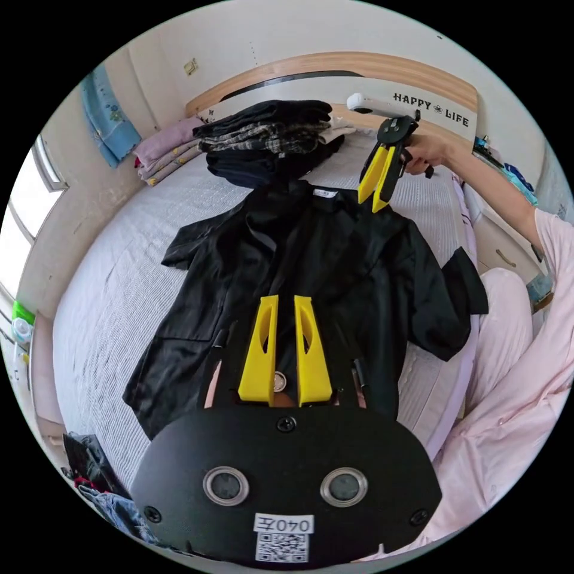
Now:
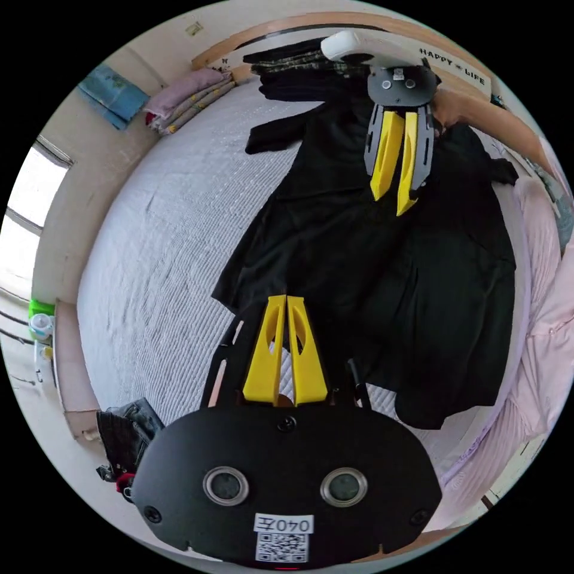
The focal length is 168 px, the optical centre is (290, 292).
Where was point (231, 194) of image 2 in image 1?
[143, 311]
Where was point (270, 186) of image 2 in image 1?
[163, 318]
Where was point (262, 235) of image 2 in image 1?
[147, 369]
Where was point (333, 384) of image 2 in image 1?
on the gripper
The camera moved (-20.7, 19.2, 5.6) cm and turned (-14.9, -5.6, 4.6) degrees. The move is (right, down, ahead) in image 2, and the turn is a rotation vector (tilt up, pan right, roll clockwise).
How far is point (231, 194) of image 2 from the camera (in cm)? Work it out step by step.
Match in image 1: (143, 311)
Lens distortion: too large to triangulate
Depth by eye ≈ 30.8 cm
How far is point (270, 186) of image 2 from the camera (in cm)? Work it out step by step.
Match in image 1: (163, 318)
Lens distortion: too large to triangulate
Depth by eye ≈ 28.1 cm
